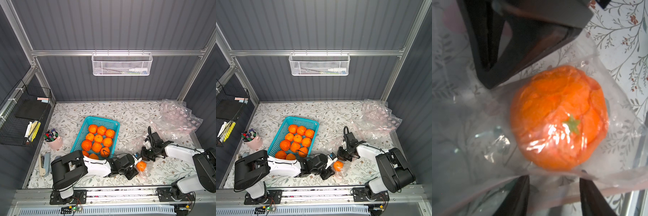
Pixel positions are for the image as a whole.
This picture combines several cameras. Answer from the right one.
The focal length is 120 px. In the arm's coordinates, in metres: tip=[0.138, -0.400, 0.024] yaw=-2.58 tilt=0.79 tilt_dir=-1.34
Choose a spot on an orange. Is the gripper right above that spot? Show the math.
Orange: pixel (559, 119)
Where the gripper would land: (550, 173)
Error right in the picture: about -0.005 m, ignoring height (the point only appears right of the landing spot because of the viewpoint)
Error up in the picture: about 0.037 m
Picture right, in the arm's axes = (cos(yaw), sin(yaw)) = (cos(-2.58), sin(-2.58)) = (-0.846, -0.533)
Picture up, in the arm's axes = (-sin(yaw), cos(yaw)) = (0.533, -0.846)
Move = error right * picture right + error up * picture up = -0.005 * (-0.846, -0.533) + 0.037 * (0.533, -0.846) = (0.024, -0.029) m
New position = tip + move = (0.138, -0.400) + (0.024, -0.029) = (0.162, -0.429) m
Distance to move = sqrt(0.024^2 + (-0.029)^2) = 0.038 m
Lined up (within 0.02 m)? 0.038 >= 0.02, so no
